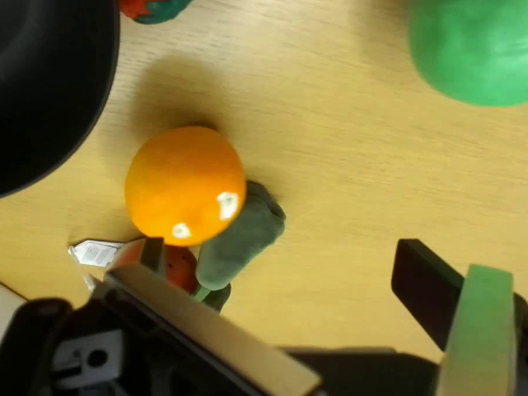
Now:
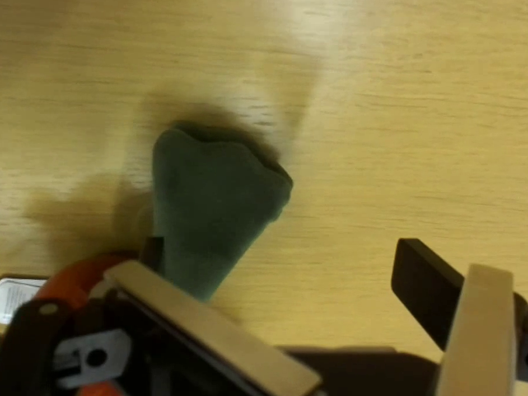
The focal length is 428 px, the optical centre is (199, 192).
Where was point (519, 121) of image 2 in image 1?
[417, 196]
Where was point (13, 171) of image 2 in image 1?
[109, 186]
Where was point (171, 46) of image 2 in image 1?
[228, 140]
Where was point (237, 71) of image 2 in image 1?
[263, 155]
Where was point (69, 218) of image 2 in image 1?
hidden
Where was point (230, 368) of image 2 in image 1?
on the gripper
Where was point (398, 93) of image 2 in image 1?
[352, 176]
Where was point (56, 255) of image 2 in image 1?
[120, 228]
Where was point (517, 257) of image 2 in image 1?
hidden
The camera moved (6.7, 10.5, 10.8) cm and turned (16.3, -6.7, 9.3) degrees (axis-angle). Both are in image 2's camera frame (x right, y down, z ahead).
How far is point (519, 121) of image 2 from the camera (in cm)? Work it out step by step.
Same point in image 1: (417, 196)
Lens distortion: small
With the camera's turn undone = (417, 196) rotated by (-16.3, 6.7, -9.3) degrees = (501, 281)
Parallax in y = 281 - 121 = 160 px
Pixels from centre = 281 - 192 = 89 px
Depth = (focal length · move down - pixels from centre · move ahead) / parallax = (428 · 10.5 - 89 · 10.8) / 160 = (4494 - 961.2) / 160 = 3532.8 / 160 = 22.1 cm
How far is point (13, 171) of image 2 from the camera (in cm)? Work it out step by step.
Same point in image 1: (109, 186)
Lens distortion: small
With the camera's turn undone = (109, 186) rotated by (-16.3, 6.7, -9.3) degrees = (168, 320)
Parallax in x = 168 - 13 = 155 px
Pixels from centre = 168 - 199 = -31 px
Depth = (focal length · move right - pixels from centre · move ahead) / parallax = (428 · 6.7 - (-31) · 10.8) / 155 = (2867.6 - (-334.8)) / 155 = 3202.4 / 155 = 20.7 cm
